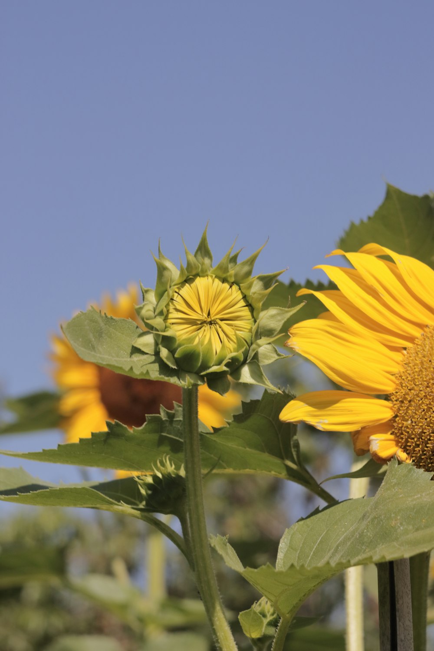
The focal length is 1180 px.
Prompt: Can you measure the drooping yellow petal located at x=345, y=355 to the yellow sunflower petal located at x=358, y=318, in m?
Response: around 0.034 metres

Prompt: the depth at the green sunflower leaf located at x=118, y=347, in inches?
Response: around 22.9 inches

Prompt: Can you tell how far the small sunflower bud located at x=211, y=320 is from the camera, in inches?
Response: around 23.4 inches

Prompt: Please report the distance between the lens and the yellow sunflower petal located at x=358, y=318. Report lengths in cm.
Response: around 67.7 centimetres

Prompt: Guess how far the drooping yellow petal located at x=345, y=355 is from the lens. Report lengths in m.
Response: around 0.652 metres

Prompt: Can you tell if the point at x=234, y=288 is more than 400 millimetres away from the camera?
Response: yes

